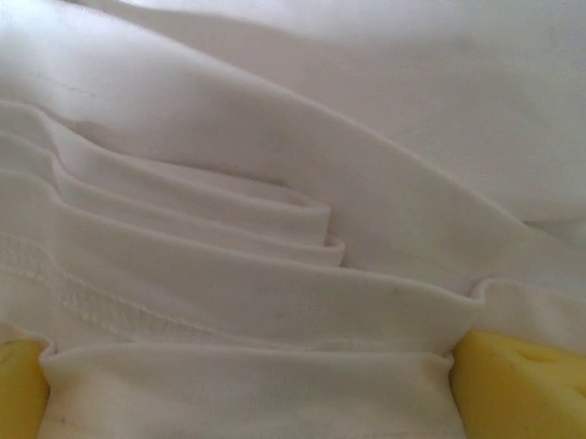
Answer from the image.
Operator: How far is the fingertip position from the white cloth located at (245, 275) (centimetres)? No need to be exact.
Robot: About 2 centimetres from the white cloth located at (245, 275).
